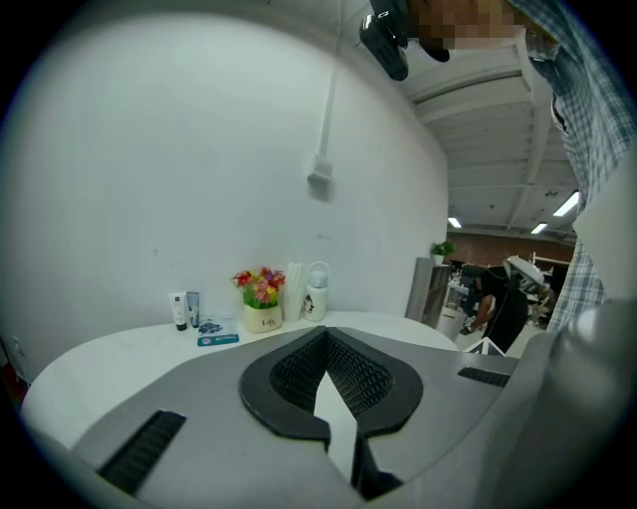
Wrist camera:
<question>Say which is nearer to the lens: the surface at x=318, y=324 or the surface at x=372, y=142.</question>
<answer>Of the two, the surface at x=318, y=324 and the surface at x=372, y=142, the one nearest the camera is the surface at x=318, y=324.</answer>
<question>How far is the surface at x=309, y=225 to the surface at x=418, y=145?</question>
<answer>The Euclidean distance from the surface at x=309, y=225 to the surface at x=418, y=145 measures 135.0 centimetres.</answer>
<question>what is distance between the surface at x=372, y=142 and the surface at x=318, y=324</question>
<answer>The segment joining the surface at x=372, y=142 and the surface at x=318, y=324 has a length of 96.8 centimetres.</answer>
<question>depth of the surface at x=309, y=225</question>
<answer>The surface at x=309, y=225 has a depth from the camera of 58.3 centimetres.</answer>
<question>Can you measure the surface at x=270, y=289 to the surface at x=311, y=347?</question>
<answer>In the real scene, the surface at x=270, y=289 and the surface at x=311, y=347 are separated by 33.3 centimetres, point to point.</answer>
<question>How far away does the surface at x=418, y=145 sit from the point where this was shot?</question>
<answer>The camera is separated from the surface at x=418, y=145 by 104.5 centimetres.</answer>
